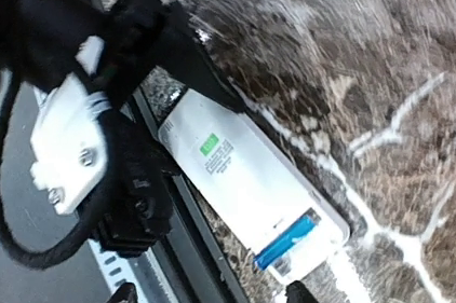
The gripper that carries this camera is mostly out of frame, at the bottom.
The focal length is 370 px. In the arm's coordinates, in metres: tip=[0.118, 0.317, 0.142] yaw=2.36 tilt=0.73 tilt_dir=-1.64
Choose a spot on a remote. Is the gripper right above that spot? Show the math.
Remote: pixel (249, 175)
Spot straight below the gripper: (319, 218)
Offset right in the picture ~ -0.043 m
Offset up in the picture ~ 0.025 m
Picture right, in the arm's axes = (cos(yaw), sin(yaw)) = (cos(2.36), sin(2.36)) = (-0.710, 0.704)
Picture up, in the arm's axes = (-sin(yaw), cos(yaw)) = (-0.704, -0.710)
Move = offset right * picture right + offset up * picture up = -0.043 * (-0.710, 0.704) + 0.025 * (-0.704, -0.710) = (0.013, -0.048) m
New position = tip + move = (0.118, 0.317) + (0.013, -0.048) = (0.131, 0.269) m
Length of the move = sqrt(0.013**2 + (-0.048)**2) = 0.050 m
Lined up (within 0.02 m)? 0.050 >= 0.02, so no
